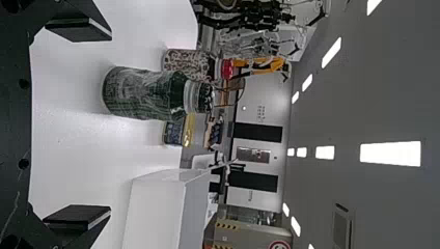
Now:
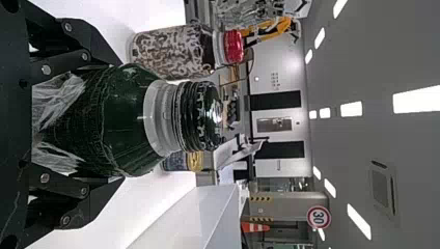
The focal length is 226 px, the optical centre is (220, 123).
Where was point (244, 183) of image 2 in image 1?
[214, 198]
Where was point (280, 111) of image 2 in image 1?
[261, 143]
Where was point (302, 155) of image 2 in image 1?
[274, 189]
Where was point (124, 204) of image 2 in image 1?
[140, 150]
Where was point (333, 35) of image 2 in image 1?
[318, 83]
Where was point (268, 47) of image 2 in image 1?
[259, 81]
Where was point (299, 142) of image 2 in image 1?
[273, 176]
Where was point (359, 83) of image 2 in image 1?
[335, 129]
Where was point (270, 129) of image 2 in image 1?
[248, 158]
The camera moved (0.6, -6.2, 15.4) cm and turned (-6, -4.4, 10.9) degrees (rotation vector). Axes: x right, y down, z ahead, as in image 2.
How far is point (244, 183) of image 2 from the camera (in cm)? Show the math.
Same point in image 1: (214, 198)
Lens distortion: small
With the camera's turn undone = (214, 198) rotated by (6, 4.4, -10.9) degrees = (243, 171)
Disparity in y = 171 - 183 = -12 px
Pixels from centre = 171 - 123 = 48 px
Depth = (focal length · move down - pixels from centre · move ahead) / disparity = (226 · (-6.2) - 48 · 15.4) / (-12) = (-1401.2 - 739.2) / (-12) = -2140.4 / (-12) = 178.4 cm
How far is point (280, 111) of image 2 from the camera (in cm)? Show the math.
Same point in image 1: (261, 143)
Lens distortion: small
With the camera's turn undone = (261, 143) rotated by (6, 4.4, -10.9) degrees = (280, 110)
Disparity in y = 110 - 111 = -1 px, too small to triangulate
Estimated depth ≈ 1034.1 cm
